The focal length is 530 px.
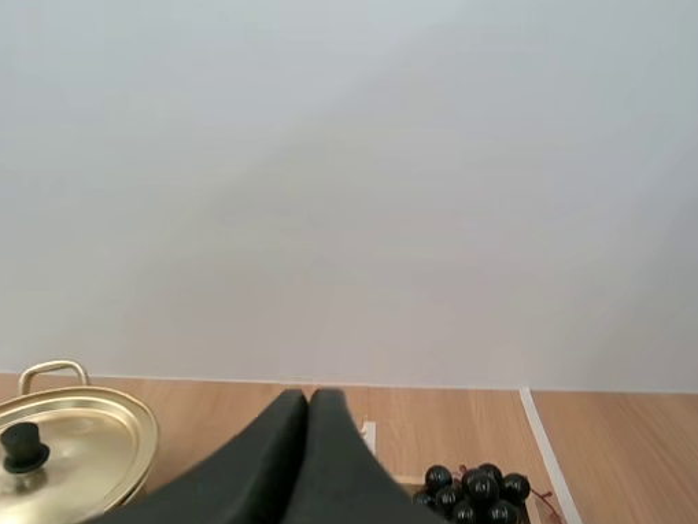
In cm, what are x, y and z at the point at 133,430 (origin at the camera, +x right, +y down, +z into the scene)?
(-16.5, 12.9, 41.1)

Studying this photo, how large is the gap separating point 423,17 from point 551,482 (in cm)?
40.0

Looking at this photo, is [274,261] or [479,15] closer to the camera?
[479,15]

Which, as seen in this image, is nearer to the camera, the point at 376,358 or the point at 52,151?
the point at 52,151

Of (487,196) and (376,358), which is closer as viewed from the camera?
(487,196)

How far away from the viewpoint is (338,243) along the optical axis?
1.662ft

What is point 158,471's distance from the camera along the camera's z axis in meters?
0.460

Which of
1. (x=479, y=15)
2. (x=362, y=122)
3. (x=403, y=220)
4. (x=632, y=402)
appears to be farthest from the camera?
(x=632, y=402)

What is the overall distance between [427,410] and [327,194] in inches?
9.34

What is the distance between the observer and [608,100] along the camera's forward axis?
0.438 meters

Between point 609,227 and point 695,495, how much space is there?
239mm

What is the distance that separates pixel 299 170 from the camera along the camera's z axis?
1.575 ft

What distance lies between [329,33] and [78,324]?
0.389 m

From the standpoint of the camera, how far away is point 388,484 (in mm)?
73

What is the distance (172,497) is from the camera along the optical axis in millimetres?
66

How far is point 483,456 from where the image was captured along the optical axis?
47.0 centimetres

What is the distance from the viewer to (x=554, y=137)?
0.454 metres

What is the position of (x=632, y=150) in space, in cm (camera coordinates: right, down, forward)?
(24.8, -9.8, 45.3)

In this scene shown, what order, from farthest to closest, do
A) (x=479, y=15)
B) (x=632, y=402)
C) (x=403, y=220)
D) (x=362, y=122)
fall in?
(x=632, y=402)
(x=403, y=220)
(x=362, y=122)
(x=479, y=15)

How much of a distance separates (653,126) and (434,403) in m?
0.329

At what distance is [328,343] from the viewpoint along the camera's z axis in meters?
0.552

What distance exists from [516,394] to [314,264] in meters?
0.252

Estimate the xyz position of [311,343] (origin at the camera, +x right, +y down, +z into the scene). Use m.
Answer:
(-0.038, 0.085, 0.554)
